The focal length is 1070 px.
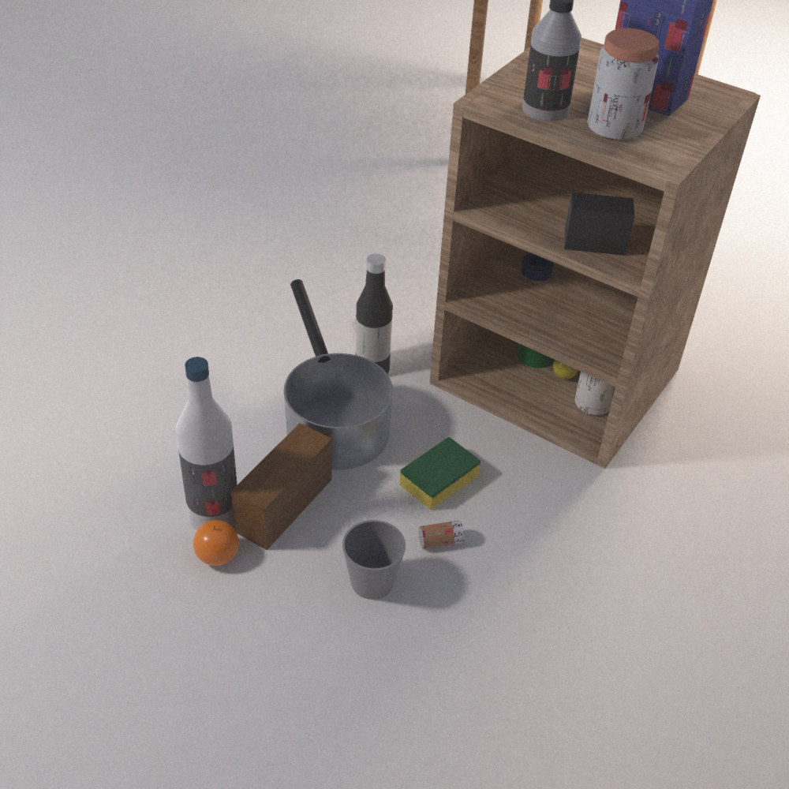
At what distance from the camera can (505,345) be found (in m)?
1.881

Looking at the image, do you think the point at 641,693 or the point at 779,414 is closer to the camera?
the point at 641,693

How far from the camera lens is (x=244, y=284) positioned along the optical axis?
6.563ft

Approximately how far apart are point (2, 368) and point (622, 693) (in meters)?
1.126

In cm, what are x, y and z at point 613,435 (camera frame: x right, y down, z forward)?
(33.6, 6.2, 164.5)

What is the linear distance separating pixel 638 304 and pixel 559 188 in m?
0.257

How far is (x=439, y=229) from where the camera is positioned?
215.5 centimetres

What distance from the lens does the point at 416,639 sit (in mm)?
1455

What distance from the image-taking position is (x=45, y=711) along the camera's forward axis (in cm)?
135.6

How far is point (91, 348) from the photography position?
185.5cm

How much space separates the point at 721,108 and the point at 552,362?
20.88 inches

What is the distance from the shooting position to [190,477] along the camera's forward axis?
149.4cm

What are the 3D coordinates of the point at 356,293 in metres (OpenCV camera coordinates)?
(-0.071, -0.188, 1.995)

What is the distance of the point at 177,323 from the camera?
191.3 cm

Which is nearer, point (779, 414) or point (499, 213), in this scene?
point (499, 213)

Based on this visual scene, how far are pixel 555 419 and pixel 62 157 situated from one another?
1.238 meters

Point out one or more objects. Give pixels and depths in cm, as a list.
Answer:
- block [282, 486]: 152.3 cm
- pot [338, 397]: 178.6 cm

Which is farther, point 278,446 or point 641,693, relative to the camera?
point 278,446
